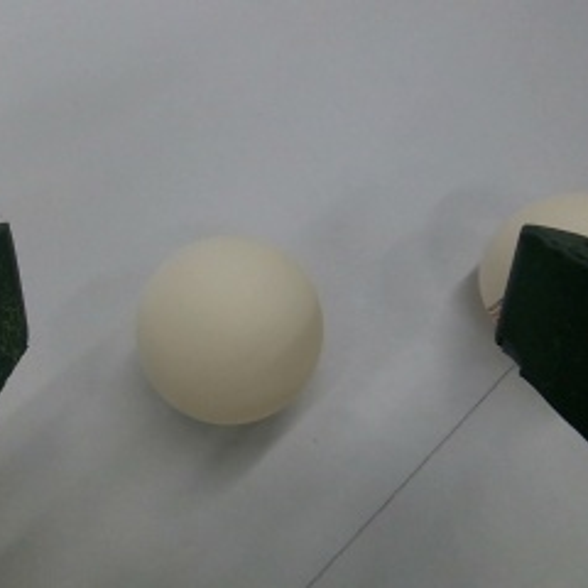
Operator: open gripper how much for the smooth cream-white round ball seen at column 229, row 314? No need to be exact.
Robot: 4 cm
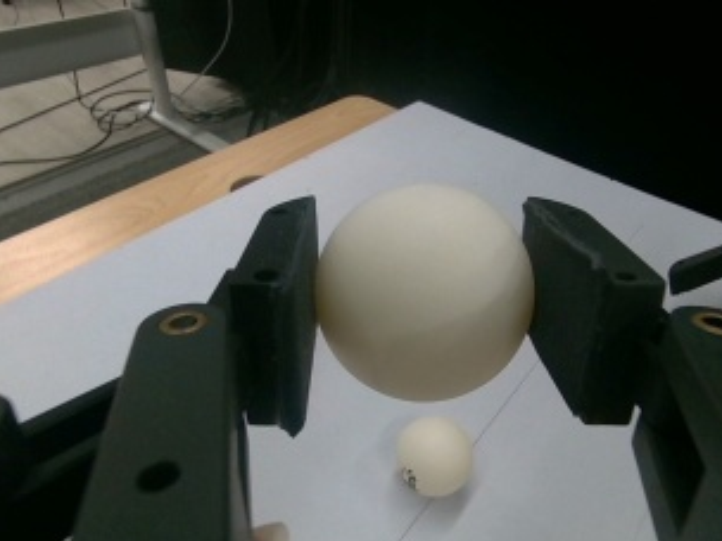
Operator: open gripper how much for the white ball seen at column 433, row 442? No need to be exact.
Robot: 4 cm
